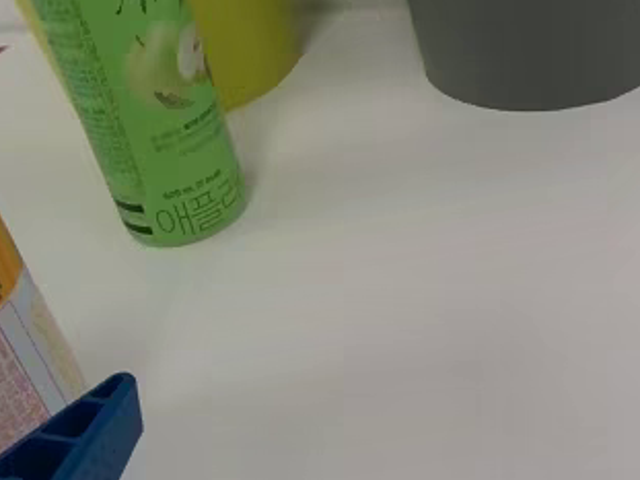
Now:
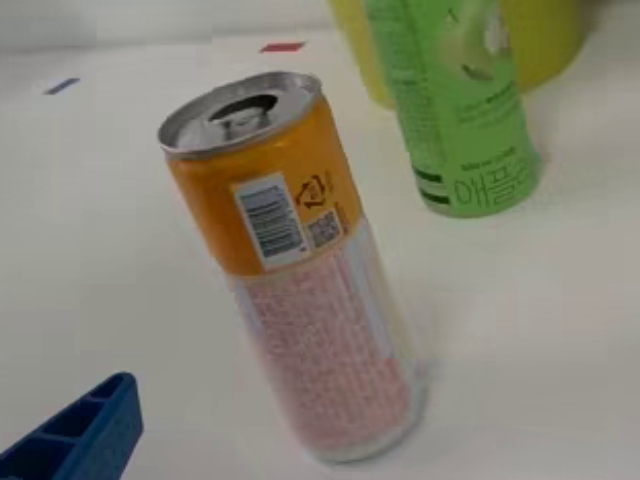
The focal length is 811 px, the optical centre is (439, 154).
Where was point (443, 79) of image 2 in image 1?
[134, 107]
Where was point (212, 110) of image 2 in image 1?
out of view
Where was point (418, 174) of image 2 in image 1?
[118, 204]
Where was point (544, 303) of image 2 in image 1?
[247, 335]
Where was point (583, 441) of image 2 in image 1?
[277, 479]
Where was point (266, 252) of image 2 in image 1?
out of view
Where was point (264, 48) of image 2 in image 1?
out of view
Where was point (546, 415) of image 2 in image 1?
[242, 455]
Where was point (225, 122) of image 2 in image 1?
out of view
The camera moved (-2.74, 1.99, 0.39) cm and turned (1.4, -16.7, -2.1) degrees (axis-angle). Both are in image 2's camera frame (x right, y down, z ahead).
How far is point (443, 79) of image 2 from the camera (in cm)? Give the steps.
Same point in image 1: (134, 107)
Lens distortion: small
Corrected for the turn = (134, 107) rotated by (-1.4, 16.7, 2.1) degrees = (385, 123)
Parallax in x = 385 - 443 = -58 px
Pixels from centre = 385 - 439 = -54 px
Depth = (focal length * move right - pixels from centre * move ahead) / parallax = (811 * (-2.74) - (-54) * 0.39) / (-58) = (-2222.14 - (-21.06)) / (-58) = -2201.08 / (-58) = 37.9 cm
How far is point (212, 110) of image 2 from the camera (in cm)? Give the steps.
Same point in image 1: out of view, so can't triangulate
Depth ~ 25.5 cm
